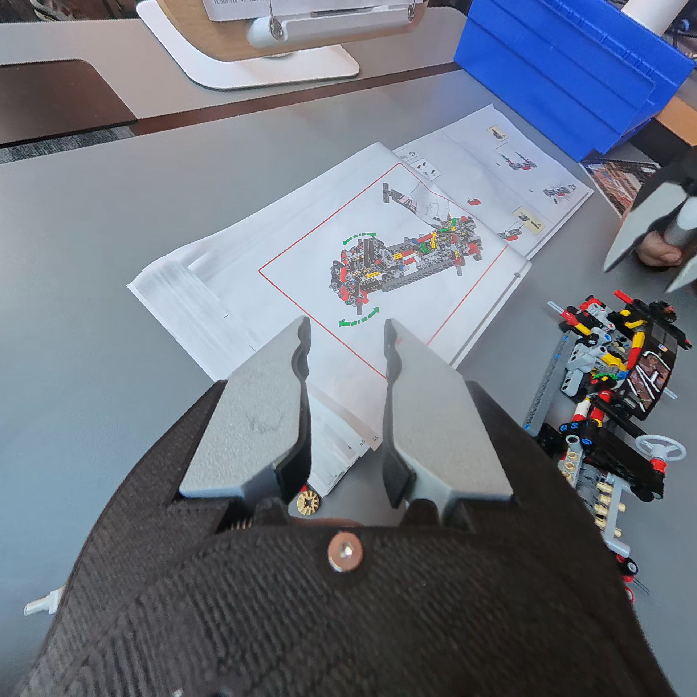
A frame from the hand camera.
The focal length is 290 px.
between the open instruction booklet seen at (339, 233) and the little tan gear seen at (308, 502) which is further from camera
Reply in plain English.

Of the open instruction booklet seen at (339, 233) and the little tan gear seen at (308, 502), the one sitting further away is the open instruction booklet.

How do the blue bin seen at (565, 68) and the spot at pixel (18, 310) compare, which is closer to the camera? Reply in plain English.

Between the blue bin seen at (565, 68) and the spot at pixel (18, 310), the one more in the foreground is the spot at pixel (18, 310).

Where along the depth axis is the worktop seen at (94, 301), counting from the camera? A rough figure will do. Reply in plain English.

From where the picture was taken, the worktop seen at (94, 301) is about 19 centimetres away.

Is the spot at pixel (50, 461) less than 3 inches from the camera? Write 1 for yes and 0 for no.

0

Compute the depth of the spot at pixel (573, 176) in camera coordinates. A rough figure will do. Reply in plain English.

The estimated depth of the spot at pixel (573, 176) from the camera is 41 centimetres.

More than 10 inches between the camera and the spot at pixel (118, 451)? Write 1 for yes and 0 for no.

0

